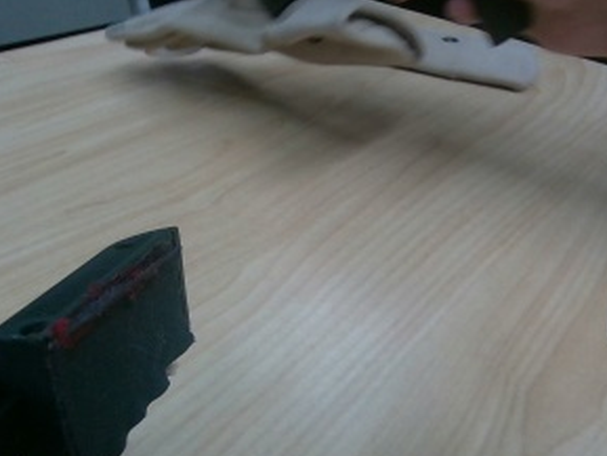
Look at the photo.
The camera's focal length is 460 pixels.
Q1. What is the depth value of the spot at pixel (122, 177)? Round it.
A1. Approximately 26 cm

Q2. What is the depth value of the spot at pixel (269, 219)? Round it.
A2. Approximately 23 cm

Q3. What is the depth value of the spot at pixel (488, 301)? Round it.
A3. Approximately 18 cm

Q4. What is the depth value of the spot at pixel (282, 415)? Round it.
A4. Approximately 15 cm

Q5. What is the depth value of the spot at pixel (391, 160)? Round it.
A5. Approximately 27 cm

Q6. What is the depth value of the spot at pixel (400, 74)? Round it.
A6. Approximately 37 cm

